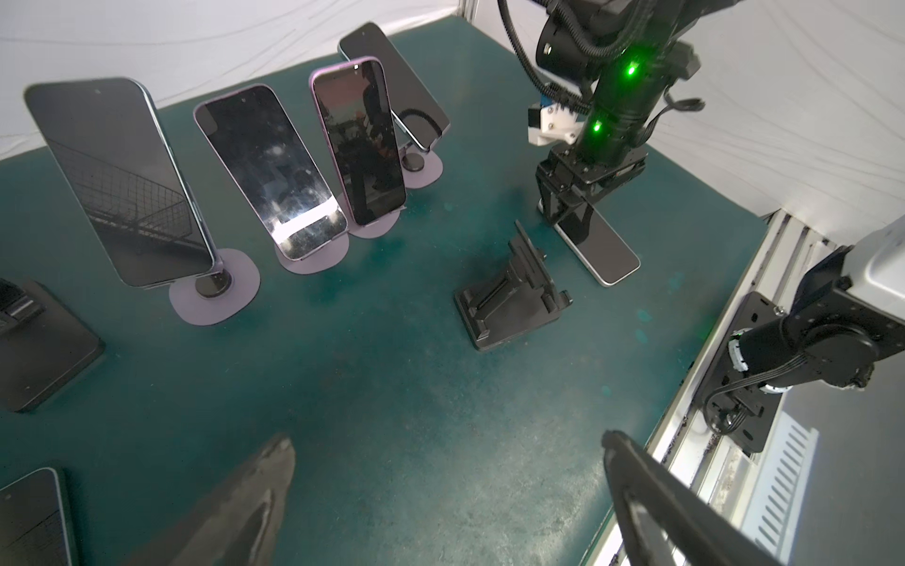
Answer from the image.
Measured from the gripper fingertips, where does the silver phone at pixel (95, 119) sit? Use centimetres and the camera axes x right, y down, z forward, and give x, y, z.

-25.5, -15.5, 13.6

